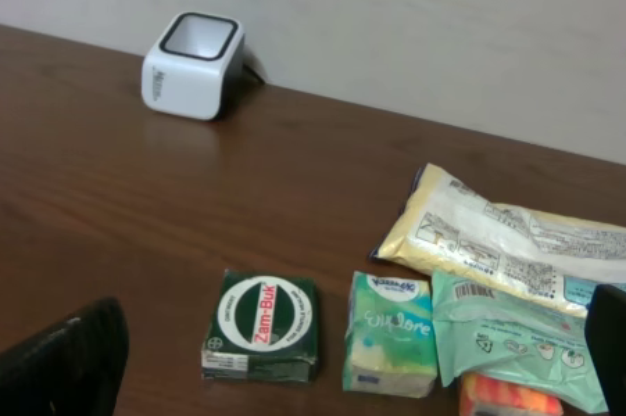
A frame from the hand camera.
At which pixel can you see a large pale packet, and how far away, in centimetres? Answer "skip" if you can't see it.
=> (518, 241), 35.0 cm
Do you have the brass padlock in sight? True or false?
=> false
Find a green Zam-Buk box. Give the pixel, then the depth in centimetres. Answer "skip" if you can't see it.
=> (261, 326), 25.5 cm
i need the depth for the orange packet
Measure in centimetres. Number only. Answer "skip" if you can't see it.
=> 23.7
Point to a mint-green pouch. Answer "skip" if you can't see it.
=> (528, 337)
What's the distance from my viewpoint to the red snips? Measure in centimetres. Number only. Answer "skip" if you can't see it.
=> skip
